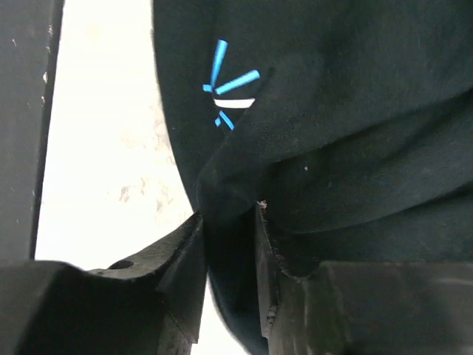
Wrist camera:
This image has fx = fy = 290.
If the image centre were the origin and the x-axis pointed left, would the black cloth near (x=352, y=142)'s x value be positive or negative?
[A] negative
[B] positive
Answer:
A
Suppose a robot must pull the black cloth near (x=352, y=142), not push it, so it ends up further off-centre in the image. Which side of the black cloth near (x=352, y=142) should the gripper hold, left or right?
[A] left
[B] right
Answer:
B
